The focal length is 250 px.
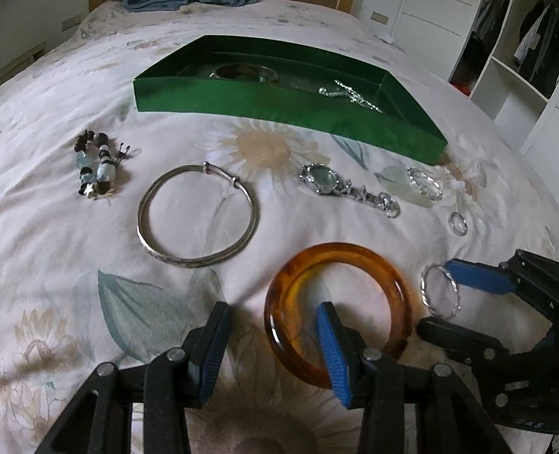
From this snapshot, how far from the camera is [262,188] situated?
0.149m

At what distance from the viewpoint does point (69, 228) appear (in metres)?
0.108

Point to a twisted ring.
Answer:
(424, 184)

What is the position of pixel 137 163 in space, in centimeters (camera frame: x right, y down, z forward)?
(-9.7, -4.5, 14.5)

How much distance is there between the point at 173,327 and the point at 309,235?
0.275 feet

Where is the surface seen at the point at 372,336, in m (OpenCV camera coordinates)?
(0.045, 0.052, 0.104)

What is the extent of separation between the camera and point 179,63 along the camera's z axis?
0.232m

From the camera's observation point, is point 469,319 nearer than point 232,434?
No

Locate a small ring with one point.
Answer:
[457,223]

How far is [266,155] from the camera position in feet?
0.543

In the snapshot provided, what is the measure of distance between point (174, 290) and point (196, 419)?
0.060 metres

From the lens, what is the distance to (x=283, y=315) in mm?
103

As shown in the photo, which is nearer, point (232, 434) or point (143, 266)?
point (232, 434)

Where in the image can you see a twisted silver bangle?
(440, 295)

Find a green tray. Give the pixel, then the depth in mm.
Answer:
[289, 106], 183 mm

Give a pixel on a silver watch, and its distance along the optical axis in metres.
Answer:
[341,187], 0.162 metres

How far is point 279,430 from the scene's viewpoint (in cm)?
7.3

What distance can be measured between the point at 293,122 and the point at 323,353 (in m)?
0.175

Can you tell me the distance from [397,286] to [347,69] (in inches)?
13.93

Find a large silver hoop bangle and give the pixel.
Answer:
[197,217]

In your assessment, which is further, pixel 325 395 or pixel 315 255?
pixel 315 255

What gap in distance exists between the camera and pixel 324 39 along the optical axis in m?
0.530

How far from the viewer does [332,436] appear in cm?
7.3
